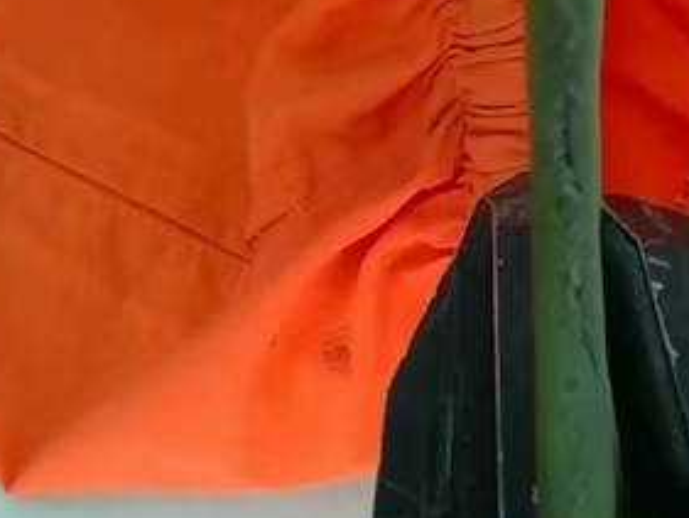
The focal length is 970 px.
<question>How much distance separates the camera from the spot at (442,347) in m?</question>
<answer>0.068 metres</answer>
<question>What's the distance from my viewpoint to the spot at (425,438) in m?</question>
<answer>0.064 metres</answer>
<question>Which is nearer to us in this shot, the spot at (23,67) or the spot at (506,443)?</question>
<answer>the spot at (506,443)</answer>
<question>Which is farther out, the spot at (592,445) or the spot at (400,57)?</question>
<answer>the spot at (400,57)</answer>
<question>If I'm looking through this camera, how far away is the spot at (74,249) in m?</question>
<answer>0.196 metres</answer>
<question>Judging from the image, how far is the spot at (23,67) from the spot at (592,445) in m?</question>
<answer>0.171 metres</answer>
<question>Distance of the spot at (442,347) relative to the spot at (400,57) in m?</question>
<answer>0.074 metres</answer>
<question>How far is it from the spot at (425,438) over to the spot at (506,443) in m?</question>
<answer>0.005 metres</answer>
